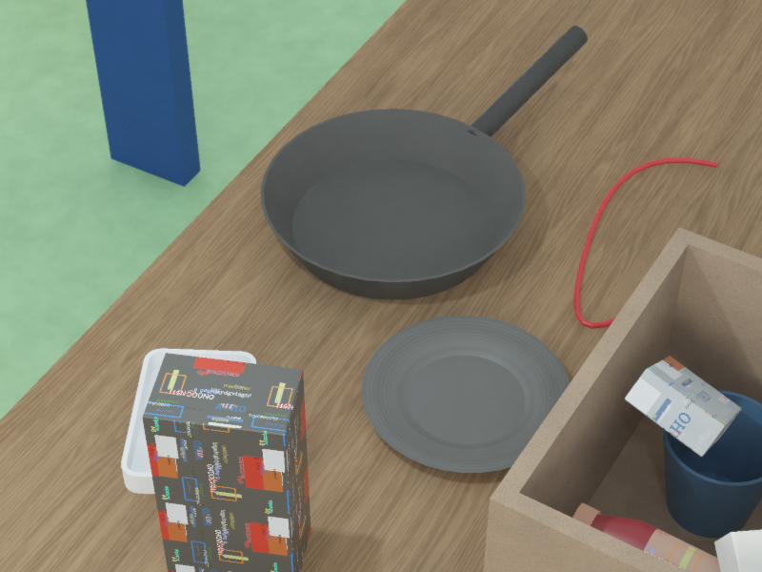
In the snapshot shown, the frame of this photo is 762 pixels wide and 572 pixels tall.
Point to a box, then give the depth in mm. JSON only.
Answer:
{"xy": [683, 404], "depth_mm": 1016}

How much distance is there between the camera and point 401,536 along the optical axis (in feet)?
3.688

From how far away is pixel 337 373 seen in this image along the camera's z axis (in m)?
1.243

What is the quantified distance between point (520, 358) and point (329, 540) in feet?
0.776

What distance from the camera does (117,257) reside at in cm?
265.1

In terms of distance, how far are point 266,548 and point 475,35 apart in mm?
731

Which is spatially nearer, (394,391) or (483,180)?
(394,391)

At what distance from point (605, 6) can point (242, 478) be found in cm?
84.4

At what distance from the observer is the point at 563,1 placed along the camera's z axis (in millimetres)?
1642

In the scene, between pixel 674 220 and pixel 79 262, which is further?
pixel 79 262

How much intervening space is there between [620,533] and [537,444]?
3.44 inches

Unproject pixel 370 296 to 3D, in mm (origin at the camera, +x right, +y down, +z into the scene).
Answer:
(-10, 10, 1303)

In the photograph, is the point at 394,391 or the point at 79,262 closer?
the point at 394,391

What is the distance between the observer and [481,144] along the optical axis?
4.599ft

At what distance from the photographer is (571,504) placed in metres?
1.093

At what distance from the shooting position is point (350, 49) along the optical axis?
10.205 feet

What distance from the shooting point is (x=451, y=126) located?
1.417 meters

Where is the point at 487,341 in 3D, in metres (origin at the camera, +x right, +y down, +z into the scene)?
(0.090, 0.047, 1.256)
